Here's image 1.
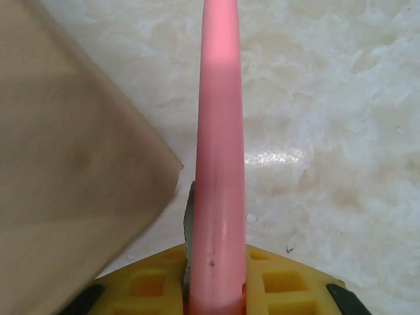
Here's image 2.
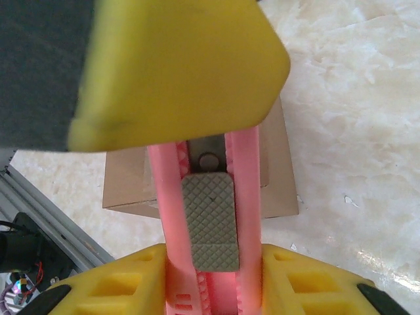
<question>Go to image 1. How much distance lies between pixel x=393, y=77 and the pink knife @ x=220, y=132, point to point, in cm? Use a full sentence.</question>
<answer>The distance of pixel x=393, y=77 from the pink knife @ x=220, y=132 is about 22.8 centimetres.</answer>
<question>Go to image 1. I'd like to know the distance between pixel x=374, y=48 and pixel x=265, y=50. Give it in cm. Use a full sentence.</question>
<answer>The distance separating pixel x=374, y=48 and pixel x=265, y=50 is roughly 9.8 centimetres.</answer>
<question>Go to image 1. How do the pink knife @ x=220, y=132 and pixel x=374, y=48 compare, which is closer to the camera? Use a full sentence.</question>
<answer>When the pink knife @ x=220, y=132 and pixel x=374, y=48 are compared by distance to the camera, the closer is the pink knife @ x=220, y=132.</answer>
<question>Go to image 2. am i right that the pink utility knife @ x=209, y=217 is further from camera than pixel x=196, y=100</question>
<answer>yes</answer>
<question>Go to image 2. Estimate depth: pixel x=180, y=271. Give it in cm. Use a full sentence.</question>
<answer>Pixel x=180, y=271 sits 7.9 centimetres from the camera.</answer>
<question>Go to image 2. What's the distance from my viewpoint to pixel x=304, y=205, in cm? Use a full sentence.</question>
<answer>The photo places pixel x=304, y=205 at a depth of 29.5 centimetres.</answer>
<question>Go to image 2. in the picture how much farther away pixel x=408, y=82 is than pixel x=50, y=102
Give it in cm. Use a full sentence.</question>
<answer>The offset in depth of pixel x=408, y=82 relative to pixel x=50, y=102 is 25.2 centimetres.</answer>
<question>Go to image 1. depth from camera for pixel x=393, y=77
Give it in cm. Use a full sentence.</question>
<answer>The z-distance from the camera to pixel x=393, y=77 is 22.2 centimetres.</answer>
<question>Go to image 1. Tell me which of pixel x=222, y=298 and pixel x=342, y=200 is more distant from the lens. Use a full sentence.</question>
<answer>Between pixel x=222, y=298 and pixel x=342, y=200, the greater distance from the camera belongs to pixel x=342, y=200.</answer>
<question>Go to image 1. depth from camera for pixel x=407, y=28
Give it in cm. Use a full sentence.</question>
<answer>From the look of it, pixel x=407, y=28 is 22.3 centimetres from the camera.</answer>
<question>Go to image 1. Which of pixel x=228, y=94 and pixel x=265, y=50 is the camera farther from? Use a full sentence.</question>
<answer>Of pixel x=228, y=94 and pixel x=265, y=50, the one with the larger depth is pixel x=265, y=50.</answer>
